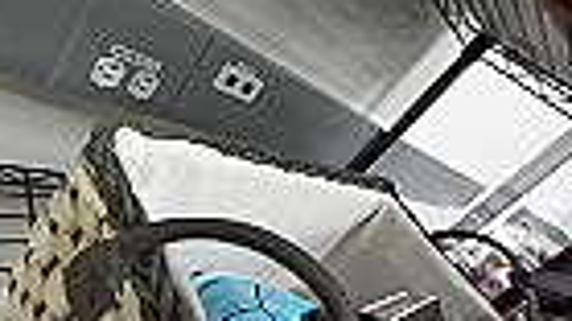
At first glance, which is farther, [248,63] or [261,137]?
[261,137]

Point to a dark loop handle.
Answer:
(232, 236)

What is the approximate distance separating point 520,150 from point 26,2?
1.56 meters

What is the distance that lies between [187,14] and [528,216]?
2.72 meters

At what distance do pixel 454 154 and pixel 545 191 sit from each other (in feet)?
5.31

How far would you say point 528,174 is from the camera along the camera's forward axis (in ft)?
6.25

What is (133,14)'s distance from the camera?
350 mm

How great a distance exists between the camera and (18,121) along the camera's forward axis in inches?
15.70

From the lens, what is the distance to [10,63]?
12.63 inches

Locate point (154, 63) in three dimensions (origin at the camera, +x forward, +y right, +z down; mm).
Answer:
(392, -142, -105)

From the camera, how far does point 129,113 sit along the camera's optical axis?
18.29 inches

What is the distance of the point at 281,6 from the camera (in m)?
0.48

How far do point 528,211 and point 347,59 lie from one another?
7.830 ft

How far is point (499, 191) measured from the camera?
1859 mm

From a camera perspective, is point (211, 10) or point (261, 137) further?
point (261, 137)

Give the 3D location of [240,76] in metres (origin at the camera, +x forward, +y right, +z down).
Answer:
(0.463, -0.057, -0.106)

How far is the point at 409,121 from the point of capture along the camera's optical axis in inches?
28.03

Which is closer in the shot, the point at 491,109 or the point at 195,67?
the point at 195,67
